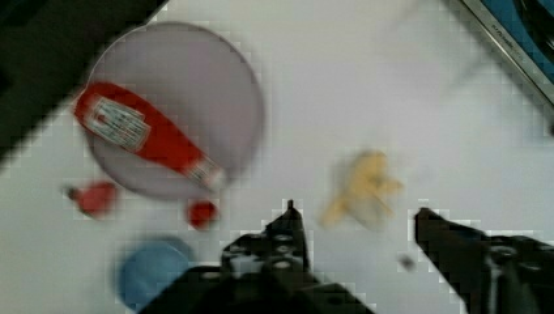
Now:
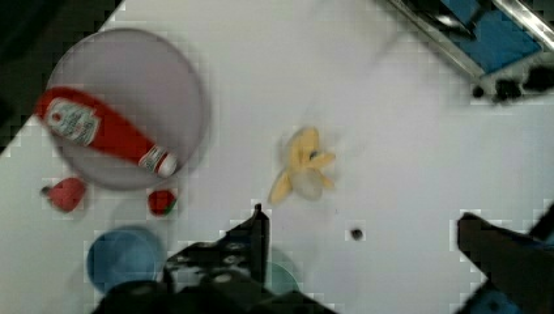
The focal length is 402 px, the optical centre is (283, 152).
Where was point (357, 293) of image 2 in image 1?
hidden
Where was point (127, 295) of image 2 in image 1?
on the gripper
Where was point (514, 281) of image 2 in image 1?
on the gripper
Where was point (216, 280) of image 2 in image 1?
on the gripper
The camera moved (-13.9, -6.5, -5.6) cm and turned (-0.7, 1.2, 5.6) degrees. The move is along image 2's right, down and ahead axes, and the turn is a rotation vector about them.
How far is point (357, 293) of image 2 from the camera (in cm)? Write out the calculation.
In image 1: hidden, so can't triangulate
Estimated depth ≈ 62.2 cm
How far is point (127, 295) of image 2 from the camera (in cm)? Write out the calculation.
In image 1: it moves with the camera, so can't triangulate
Estimated depth ≈ 9.2 cm
